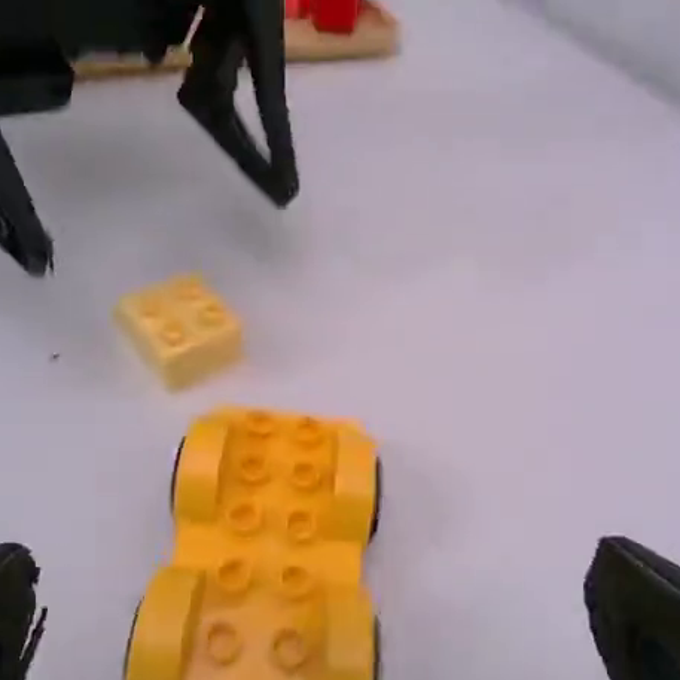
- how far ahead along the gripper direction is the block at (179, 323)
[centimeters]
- about 12.2 cm
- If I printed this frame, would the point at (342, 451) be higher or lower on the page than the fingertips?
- higher
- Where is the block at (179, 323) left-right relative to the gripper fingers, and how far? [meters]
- left: 0.048 m
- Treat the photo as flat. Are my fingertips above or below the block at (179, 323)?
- below
